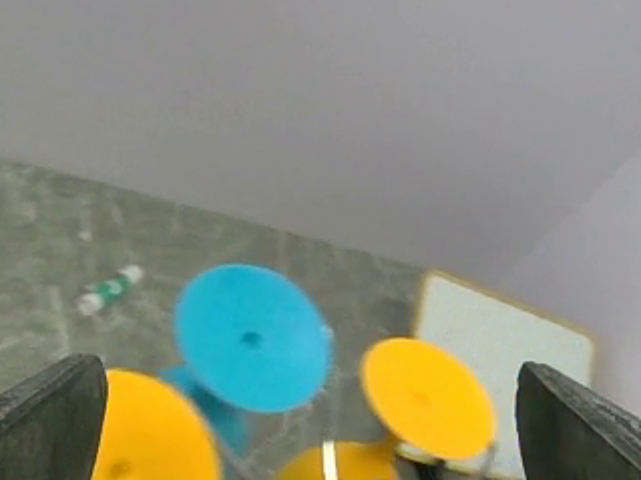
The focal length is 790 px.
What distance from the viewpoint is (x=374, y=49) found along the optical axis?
2.786ft

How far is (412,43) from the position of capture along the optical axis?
853 millimetres

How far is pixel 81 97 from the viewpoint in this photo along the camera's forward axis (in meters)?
0.807

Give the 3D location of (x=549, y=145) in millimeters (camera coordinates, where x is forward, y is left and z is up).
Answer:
(1027, -297, 122)

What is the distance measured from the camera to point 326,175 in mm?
977

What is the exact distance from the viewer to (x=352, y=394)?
35.16 inches

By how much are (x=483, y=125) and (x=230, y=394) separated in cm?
71.6

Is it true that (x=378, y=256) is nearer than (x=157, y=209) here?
No

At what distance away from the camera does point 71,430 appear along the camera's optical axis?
0.131 m

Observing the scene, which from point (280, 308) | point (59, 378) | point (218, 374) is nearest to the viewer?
point (59, 378)

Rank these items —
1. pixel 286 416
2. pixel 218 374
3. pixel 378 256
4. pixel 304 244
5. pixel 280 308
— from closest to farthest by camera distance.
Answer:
pixel 218 374 → pixel 280 308 → pixel 286 416 → pixel 304 244 → pixel 378 256

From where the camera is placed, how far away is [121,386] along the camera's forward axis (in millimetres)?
285

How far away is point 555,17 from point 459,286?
31.5 centimetres

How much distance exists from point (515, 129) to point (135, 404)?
795 mm

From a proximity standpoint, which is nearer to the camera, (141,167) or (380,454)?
(380,454)

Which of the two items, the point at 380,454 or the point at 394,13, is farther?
the point at 394,13

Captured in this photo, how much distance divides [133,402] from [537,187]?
89.2 cm

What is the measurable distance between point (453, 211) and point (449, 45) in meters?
0.284

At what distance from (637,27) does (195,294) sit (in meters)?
0.747

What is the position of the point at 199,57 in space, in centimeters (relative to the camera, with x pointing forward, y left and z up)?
(80.5, 12.2, 18.5)

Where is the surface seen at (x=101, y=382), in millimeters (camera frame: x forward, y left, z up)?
(152, 43, -28)

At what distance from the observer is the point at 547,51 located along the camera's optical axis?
0.904 meters

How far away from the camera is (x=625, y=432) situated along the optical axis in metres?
0.103
